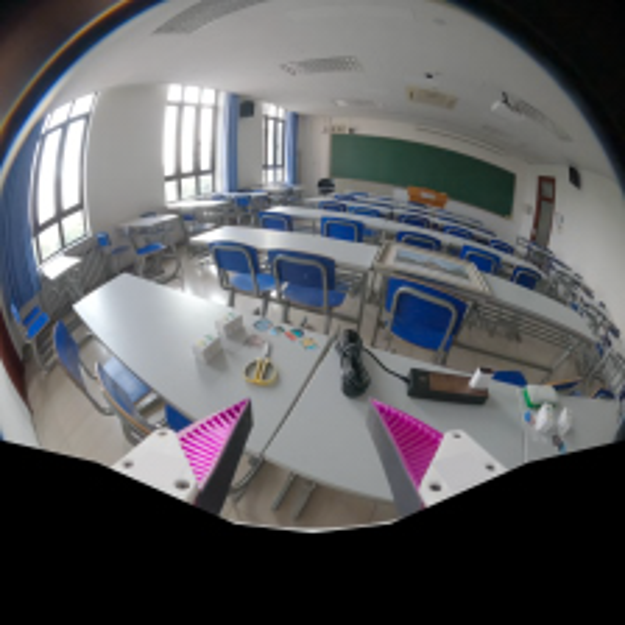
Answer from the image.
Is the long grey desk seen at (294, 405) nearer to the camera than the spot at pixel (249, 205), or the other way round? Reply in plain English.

When the spot at pixel (249, 205) and the long grey desk seen at (294, 405) are compared by distance to the camera, the closer is the long grey desk seen at (294, 405).

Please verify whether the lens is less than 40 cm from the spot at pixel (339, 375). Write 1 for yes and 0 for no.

0

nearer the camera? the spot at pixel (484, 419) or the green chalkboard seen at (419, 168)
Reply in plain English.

The spot at pixel (484, 419) and the green chalkboard seen at (419, 168) differ in depth, and the closer of them is the spot at pixel (484, 419).

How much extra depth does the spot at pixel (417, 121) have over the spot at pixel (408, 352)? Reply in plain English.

The spot at pixel (417, 121) sits deeper in the scene than the spot at pixel (408, 352), by 253.0 cm.

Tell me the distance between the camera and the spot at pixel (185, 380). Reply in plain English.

The spot at pixel (185, 380) lies at roughly 52.1 cm from the camera.

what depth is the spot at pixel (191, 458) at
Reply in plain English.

From the lens, the spot at pixel (191, 458) is about 7.4 cm away.

